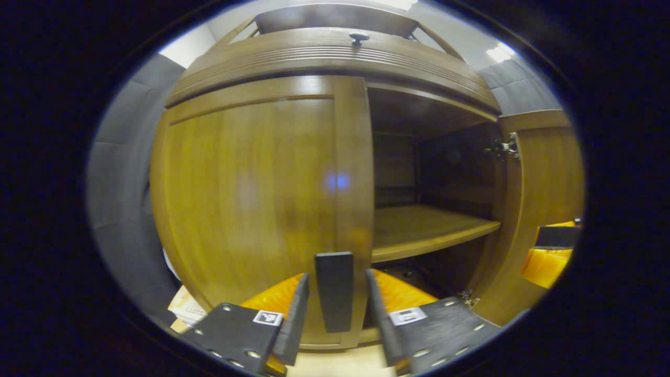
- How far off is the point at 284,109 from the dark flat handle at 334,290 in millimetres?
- 175 mm
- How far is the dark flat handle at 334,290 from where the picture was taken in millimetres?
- 114 mm
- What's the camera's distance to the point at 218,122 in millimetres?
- 115 mm
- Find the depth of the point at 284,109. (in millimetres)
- 120 mm
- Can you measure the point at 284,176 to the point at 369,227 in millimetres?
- 80 mm
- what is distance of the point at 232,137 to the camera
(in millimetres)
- 117 mm
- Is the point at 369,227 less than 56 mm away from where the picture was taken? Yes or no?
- no
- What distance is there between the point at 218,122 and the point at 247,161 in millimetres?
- 61 mm
